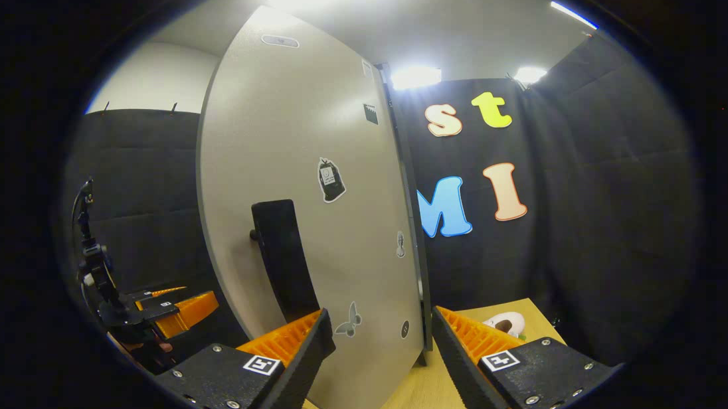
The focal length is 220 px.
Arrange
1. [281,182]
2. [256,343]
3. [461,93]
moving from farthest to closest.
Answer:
[461,93], [281,182], [256,343]

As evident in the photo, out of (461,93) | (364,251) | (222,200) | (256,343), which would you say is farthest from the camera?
(461,93)

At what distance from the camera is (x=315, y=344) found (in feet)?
0.321

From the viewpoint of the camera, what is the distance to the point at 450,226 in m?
0.894

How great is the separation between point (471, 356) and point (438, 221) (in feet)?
2.936

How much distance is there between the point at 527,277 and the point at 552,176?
1.804 feet

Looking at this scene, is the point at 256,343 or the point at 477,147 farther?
the point at 477,147

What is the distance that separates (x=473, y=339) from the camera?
3.18 inches

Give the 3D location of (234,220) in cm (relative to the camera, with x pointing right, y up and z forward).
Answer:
(-9.4, -1.2, 13.2)

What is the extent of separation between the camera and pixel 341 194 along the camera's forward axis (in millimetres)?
249

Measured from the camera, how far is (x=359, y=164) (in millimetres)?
291

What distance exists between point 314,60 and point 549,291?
1239 millimetres

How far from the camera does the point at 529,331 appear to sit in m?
0.398

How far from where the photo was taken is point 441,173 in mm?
960

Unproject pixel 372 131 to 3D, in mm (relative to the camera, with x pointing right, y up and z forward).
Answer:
(14, 142, 340)

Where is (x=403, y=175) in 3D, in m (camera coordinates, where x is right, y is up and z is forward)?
(0.079, 0.067, 0.419)

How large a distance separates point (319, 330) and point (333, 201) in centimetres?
15.6

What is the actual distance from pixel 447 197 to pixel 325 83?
0.825 meters

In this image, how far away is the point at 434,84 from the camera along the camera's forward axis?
1.066m

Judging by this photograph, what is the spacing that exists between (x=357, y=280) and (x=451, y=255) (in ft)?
2.461

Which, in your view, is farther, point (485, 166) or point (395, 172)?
point (485, 166)

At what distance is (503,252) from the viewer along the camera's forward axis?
779 millimetres
